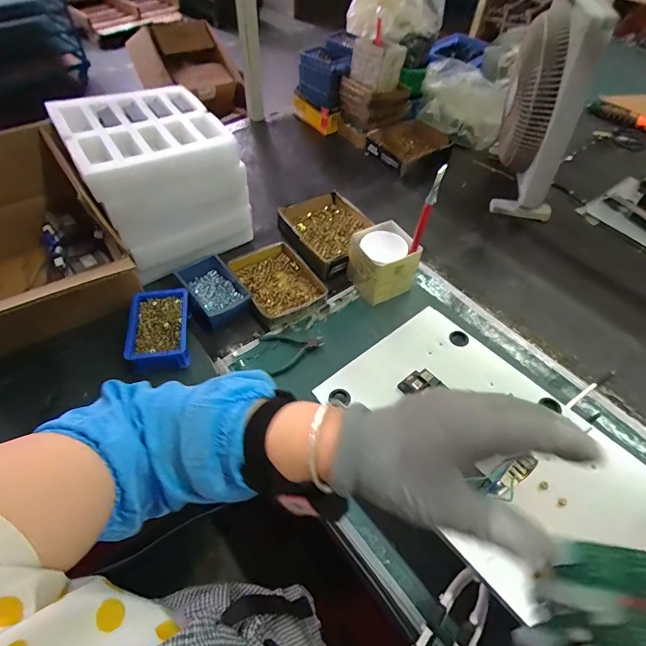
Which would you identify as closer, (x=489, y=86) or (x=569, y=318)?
(x=569, y=318)

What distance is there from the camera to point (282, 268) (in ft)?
2.732

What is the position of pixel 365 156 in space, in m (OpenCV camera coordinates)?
(0.127, -0.498, 1.169)

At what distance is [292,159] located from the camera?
1088 millimetres

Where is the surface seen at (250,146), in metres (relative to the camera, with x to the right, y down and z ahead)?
(-0.219, -0.537, 1.190)

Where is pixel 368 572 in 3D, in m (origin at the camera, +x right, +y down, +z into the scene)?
(0.061, 0.334, 0.524)

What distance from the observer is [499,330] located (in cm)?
77.6

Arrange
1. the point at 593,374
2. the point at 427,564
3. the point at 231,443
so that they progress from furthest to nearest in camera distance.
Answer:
the point at 593,374, the point at 427,564, the point at 231,443

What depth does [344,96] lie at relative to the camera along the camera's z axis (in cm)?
117.4

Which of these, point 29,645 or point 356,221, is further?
point 356,221

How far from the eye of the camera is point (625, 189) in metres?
1.075

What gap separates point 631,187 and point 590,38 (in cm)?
53.6

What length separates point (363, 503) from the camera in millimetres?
554

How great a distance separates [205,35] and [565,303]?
93.75 inches

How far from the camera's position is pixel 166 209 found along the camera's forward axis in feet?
2.277

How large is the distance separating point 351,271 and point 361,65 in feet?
2.165

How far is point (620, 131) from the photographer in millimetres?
1306

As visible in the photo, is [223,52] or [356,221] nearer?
[356,221]

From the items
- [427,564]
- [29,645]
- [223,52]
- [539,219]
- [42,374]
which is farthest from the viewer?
[223,52]

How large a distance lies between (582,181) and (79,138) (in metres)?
1.281

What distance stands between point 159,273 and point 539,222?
3.040ft

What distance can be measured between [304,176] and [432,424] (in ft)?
3.123

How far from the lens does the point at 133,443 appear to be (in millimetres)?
297
